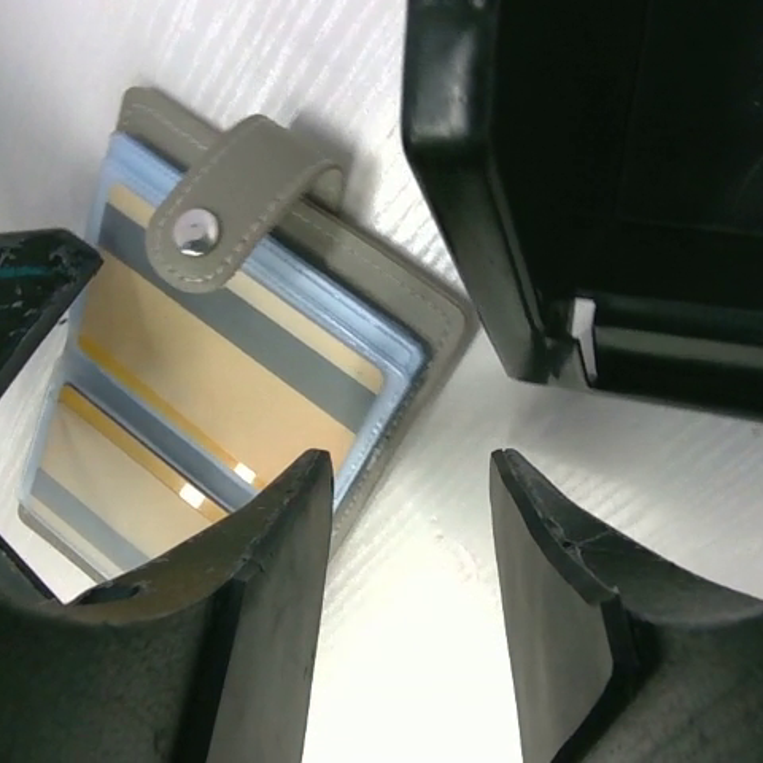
1. What advance is still needed to bring the fingertips level with the card holder seen at (267, 337)?
A: 1.5 inches B: 0.7 inches C: 0.3 inches D: 0.2 inches
A
2. how far sideways is the card holder seen at (267, 337) from the tool tip
A: 1.4 inches to the left B: 1.4 inches to the right
A
